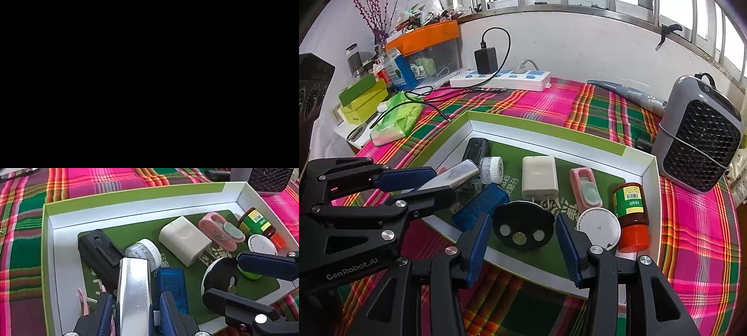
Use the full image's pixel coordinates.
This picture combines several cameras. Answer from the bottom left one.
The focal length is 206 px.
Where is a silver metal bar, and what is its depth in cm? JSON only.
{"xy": [134, 305], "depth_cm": 11.7}
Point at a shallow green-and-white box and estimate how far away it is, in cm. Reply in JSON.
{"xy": [55, 258], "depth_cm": 17.9}
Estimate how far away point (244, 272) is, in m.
0.175
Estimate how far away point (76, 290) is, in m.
0.162
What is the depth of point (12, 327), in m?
0.137
